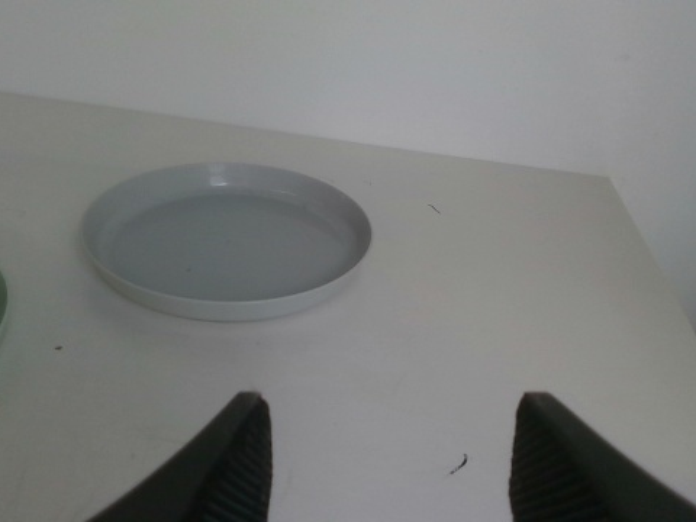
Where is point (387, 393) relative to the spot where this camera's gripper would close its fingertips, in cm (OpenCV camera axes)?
(1.1, 3.8, 22.2)

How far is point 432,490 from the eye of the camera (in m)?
0.290

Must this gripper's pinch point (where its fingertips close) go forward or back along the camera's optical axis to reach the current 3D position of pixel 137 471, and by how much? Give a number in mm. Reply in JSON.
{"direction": "forward", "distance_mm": 165}

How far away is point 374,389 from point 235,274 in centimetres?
12.7

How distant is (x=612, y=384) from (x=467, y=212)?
205 millimetres

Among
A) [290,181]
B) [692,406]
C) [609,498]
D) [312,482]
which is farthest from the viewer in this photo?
[290,181]

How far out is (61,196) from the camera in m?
0.481

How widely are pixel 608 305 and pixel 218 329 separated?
0.834ft

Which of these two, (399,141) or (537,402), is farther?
(399,141)

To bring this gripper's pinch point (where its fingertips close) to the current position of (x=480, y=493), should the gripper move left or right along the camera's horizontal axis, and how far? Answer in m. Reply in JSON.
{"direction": "right", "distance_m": 0.050}

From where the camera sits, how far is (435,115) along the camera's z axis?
60.8cm

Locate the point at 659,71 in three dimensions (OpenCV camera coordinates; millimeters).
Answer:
(270, -164, 567)

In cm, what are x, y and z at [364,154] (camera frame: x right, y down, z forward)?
(1.5, -9.9, 60.8)

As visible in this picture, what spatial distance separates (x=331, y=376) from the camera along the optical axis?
348 millimetres

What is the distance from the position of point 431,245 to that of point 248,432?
1.283 ft

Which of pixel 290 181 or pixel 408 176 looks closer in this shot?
pixel 290 181

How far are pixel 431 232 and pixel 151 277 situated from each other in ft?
0.679

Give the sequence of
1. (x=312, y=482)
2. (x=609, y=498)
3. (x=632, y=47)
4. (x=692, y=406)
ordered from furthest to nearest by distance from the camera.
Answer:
(x=632, y=47), (x=692, y=406), (x=312, y=482), (x=609, y=498)

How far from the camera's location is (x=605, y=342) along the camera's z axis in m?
0.398

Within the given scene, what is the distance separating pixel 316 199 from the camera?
500 mm

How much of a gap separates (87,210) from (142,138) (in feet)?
0.567

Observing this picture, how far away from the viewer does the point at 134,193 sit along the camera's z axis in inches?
18.39

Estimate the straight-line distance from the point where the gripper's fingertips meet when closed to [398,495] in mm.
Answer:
183

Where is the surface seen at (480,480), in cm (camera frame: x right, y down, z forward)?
(6.0, 10.0, 29.7)

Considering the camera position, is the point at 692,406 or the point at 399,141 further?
the point at 399,141

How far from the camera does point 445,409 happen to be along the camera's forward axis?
33.5cm

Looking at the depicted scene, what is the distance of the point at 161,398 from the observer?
0.322 meters
